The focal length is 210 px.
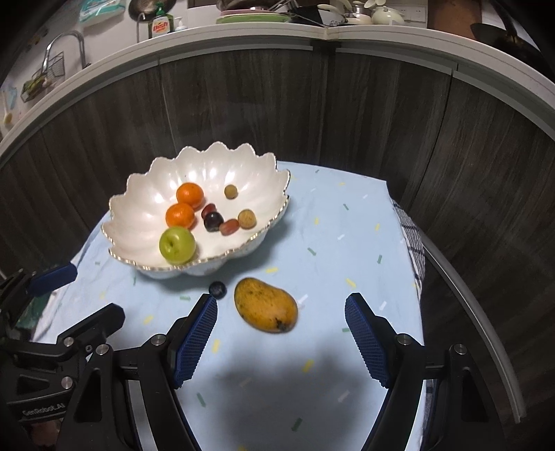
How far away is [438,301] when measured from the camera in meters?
0.349

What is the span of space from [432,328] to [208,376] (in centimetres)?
47.0

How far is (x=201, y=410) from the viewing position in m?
0.146

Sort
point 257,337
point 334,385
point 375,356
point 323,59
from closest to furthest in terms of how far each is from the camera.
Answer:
point 375,356 → point 334,385 → point 257,337 → point 323,59

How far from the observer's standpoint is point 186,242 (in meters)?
0.238

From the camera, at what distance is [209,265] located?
20.6 centimetres

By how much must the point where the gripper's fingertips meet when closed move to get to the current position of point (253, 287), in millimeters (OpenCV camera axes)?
(-28, 14, 86)

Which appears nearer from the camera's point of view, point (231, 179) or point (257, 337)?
point (257, 337)

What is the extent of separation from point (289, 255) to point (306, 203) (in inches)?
4.35

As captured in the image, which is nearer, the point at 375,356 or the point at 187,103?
the point at 375,356

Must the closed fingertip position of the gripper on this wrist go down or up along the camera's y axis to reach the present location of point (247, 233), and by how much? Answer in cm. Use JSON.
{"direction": "up", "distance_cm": 4.4}

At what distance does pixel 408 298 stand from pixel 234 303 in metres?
0.209

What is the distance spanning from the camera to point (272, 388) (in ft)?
0.549

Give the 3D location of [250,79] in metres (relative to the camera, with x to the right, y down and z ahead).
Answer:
(-0.075, -0.401, 0.426)

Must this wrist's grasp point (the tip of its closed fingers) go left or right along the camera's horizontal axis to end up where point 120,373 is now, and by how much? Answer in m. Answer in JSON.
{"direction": "left", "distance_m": 0.067}

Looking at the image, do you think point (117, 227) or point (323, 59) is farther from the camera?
point (323, 59)

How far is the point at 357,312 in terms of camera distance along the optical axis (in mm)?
97

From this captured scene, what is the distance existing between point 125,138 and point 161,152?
0.113 m

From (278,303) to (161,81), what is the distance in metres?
0.534

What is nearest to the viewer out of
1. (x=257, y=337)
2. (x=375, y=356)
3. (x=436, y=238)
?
(x=375, y=356)

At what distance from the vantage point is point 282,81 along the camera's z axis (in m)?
0.457

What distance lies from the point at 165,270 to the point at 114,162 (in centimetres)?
47.4

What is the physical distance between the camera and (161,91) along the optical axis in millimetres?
361

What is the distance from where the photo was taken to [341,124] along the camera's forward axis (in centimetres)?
50.7

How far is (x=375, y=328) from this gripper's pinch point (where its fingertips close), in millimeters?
63

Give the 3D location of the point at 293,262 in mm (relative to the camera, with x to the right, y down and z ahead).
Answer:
(17, 30, 270)

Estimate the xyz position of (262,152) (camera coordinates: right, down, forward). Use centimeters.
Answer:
(-5.4, -25.5, 59.6)
